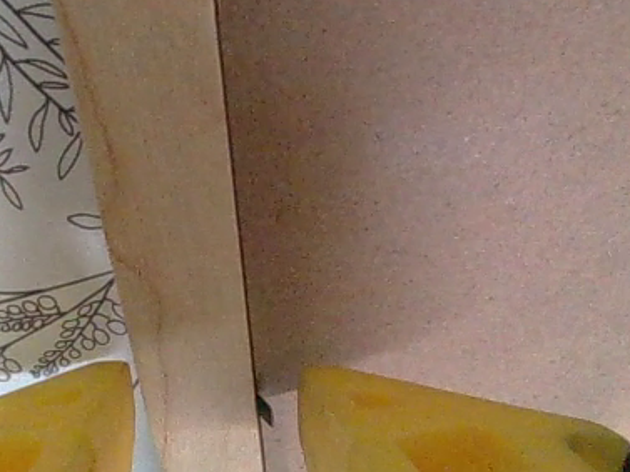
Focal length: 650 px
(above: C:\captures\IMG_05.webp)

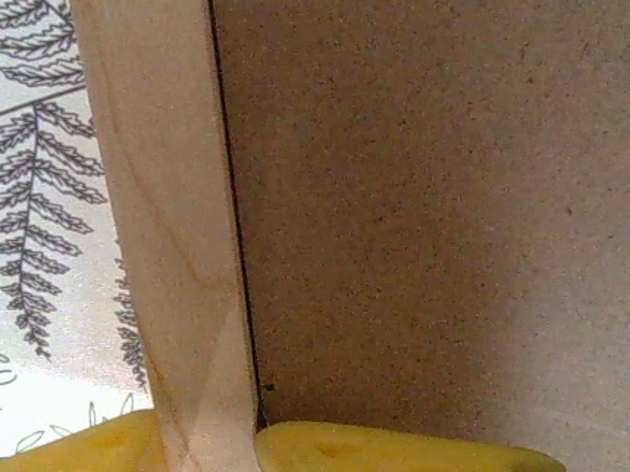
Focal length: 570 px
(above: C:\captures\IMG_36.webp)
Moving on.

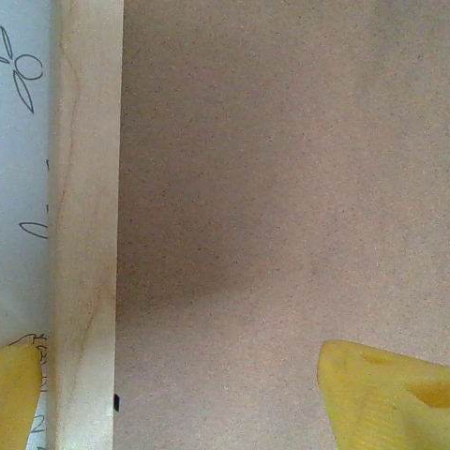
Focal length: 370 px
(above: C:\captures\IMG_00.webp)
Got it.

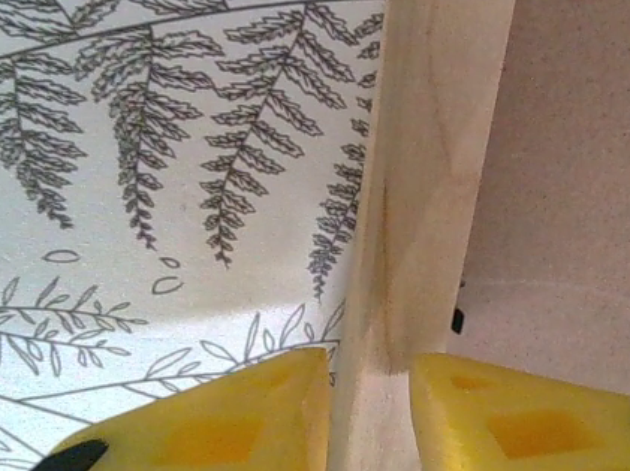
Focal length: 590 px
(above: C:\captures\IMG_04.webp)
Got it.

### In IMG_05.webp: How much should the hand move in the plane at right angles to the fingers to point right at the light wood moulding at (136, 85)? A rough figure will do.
Left by 1 centimetre and up by 5 centimetres

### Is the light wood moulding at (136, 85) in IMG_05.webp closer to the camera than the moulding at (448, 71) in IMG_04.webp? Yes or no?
Yes

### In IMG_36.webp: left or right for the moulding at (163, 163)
Left

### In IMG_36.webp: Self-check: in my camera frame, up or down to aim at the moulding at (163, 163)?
Up

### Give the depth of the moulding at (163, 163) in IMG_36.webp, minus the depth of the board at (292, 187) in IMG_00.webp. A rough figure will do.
-6 centimetres

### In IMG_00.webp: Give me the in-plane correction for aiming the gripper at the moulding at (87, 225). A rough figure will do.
Left by 2 centimetres and up by 3 centimetres

